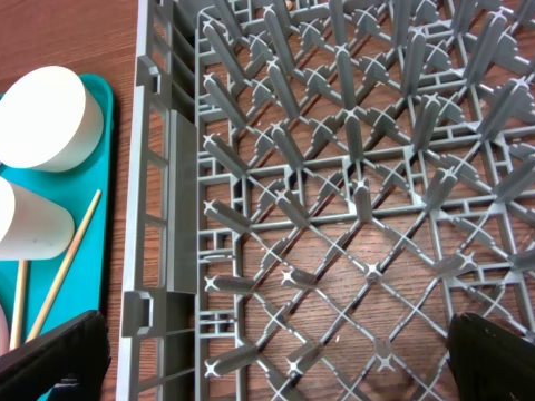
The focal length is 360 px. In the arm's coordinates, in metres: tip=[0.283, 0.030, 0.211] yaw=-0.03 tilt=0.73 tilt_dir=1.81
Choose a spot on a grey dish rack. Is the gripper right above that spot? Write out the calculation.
Grey dish rack: pixel (372, 167)
Going straight down, the gripper lands at: (338, 310)
Gap right in the image ≈ 0.033 m
Gap up in the image ≈ 0.119 m
Image right, in the arm's axes = (cos(yaw), sin(yaw)) = (cos(-0.03), sin(-0.03)) = (1.000, -0.030)
Image up, in the arm's axes = (-sin(yaw), cos(yaw)) = (0.030, 1.000)
Move = gap right · image right + gap up · image up = 0.033 · (1.000, -0.030) + 0.119 · (0.030, 1.000) = (0.037, 0.118) m
Goal = tip + move = (0.283, 0.030) + (0.037, 0.118) = (0.320, 0.148) m
Length of the move = √(0.037² + 0.118²) = 0.124 m
Lined up (within 0.02 m)? 0.124 ≥ 0.02, so no
